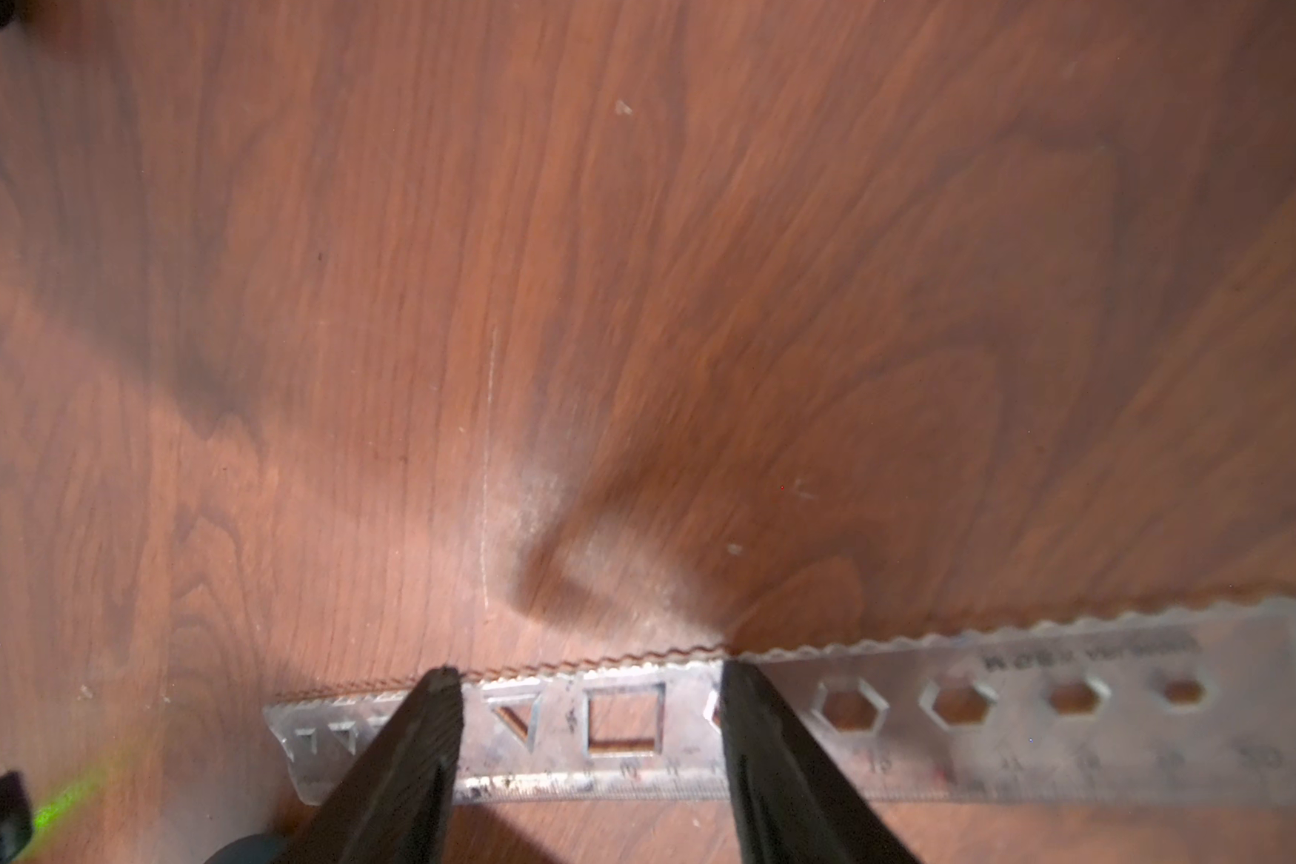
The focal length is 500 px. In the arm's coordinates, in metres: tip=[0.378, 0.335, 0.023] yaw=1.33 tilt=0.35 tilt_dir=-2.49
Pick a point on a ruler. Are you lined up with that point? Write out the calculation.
Ruler: at (1163, 708)
Where the gripper would land: (616, 661)
Gap right in the image ≈ 0.089 m
Gap up in the image ≈ 0.012 m, after correcting for the viewing angle (in raw pixels, the point is below the landing spot)
Image right, in the arm's axes = (cos(yaw), sin(yaw)) = (cos(1.33), sin(1.33)) = (0.238, 0.971)
Image up, in the arm's axes = (-sin(yaw), cos(yaw)) = (-0.971, 0.238)
Move = gap right × image right + gap up × image up = 0.089 × (0.238, 0.971) + 0.012 × (-0.971, 0.238) = (0.010, 0.089) m
Goal = tip + move = (0.378, 0.335) + (0.010, 0.089) = (0.388, 0.424) m
Length of the move = √(0.010² + 0.089²) = 0.090 m
Lined up (within 0.02 m)? 0.090 ≥ 0.02, so no
